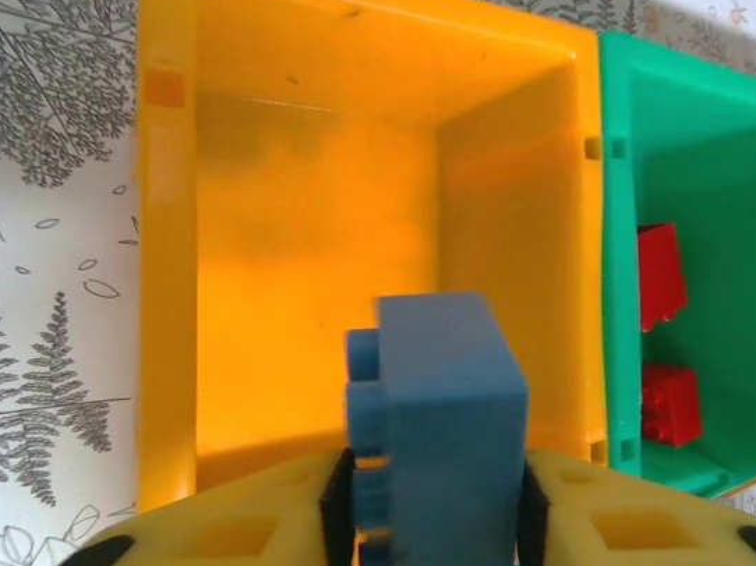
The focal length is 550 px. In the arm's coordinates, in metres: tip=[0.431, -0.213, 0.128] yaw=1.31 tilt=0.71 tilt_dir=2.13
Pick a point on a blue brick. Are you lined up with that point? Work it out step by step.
Blue brick: pixel (441, 442)
Spot straight below the gripper: (435, 474)
Error right in the image: about -0.009 m
Error up in the image: about 0.011 m
Image right, in the arm's axes = (cos(yaw), sin(yaw)) = (cos(1.31), sin(1.31)) = (0.258, 0.966)
Image up, in the arm's axes = (-sin(yaw), cos(yaw)) = (-0.966, 0.258)
Move = error right * image right + error up * image up = -0.009 * (0.258, 0.966) + 0.011 * (-0.966, 0.258) = (-0.013, -0.006) m
Target = tip + move = (0.431, -0.213) + (-0.013, -0.006) = (0.418, -0.219) m
Length of the move = sqrt((-0.013)^2 + (-0.006)^2) = 0.014 m
Lined up (within 0.02 m)? 0.014 < 0.02, so yes
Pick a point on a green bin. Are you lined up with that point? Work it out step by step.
Green bin: pixel (622, 108)
Spot straight below the gripper: (435, 474)
Error right in the image: about 0.082 m
Error up in the image: about 0.087 m
Image right, in the arm's axes = (cos(yaw), sin(yaw)) = (cos(1.31), sin(1.31)) = (0.258, 0.966)
Image up, in the arm's axes = (-sin(yaw), cos(yaw)) = (-0.966, 0.258)
Move = error right * image right + error up * image up = 0.082 * (0.258, 0.966) + 0.087 * (-0.966, 0.258) = (-0.063, 0.102) m
Target = tip + move = (0.431, -0.213) + (-0.063, 0.102) = (0.368, -0.111) m
Length of the move = sqrt((-0.063)^2 + 0.102^2) = 0.120 m
Lined up (within 0.02 m)? 0.120 >= 0.02, so no
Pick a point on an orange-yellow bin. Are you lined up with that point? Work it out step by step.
Orange-yellow bin: pixel (169, 289)
Spot straight below the gripper: (435, 474)
Error right in the image: about -0.039 m
Error up in the image: about 0.033 m
Image right, in the arm's axes = (cos(yaw), sin(yaw)) = (cos(1.31), sin(1.31)) = (0.258, 0.966)
Image up, in the arm's axes = (-sin(yaw), cos(yaw)) = (-0.966, 0.258)
Move = error right * image right + error up * image up = -0.039 * (0.258, 0.966) + 0.033 * (-0.966, 0.258) = (-0.042, -0.029) m
Target = tip + move = (0.431, -0.213) + (-0.042, -0.029) = (0.389, -0.242) m
Length of the move = sqrt((-0.042)^2 + (-0.029)^2) = 0.051 m
Lined up (within 0.02 m)? 0.051 >= 0.02, so no
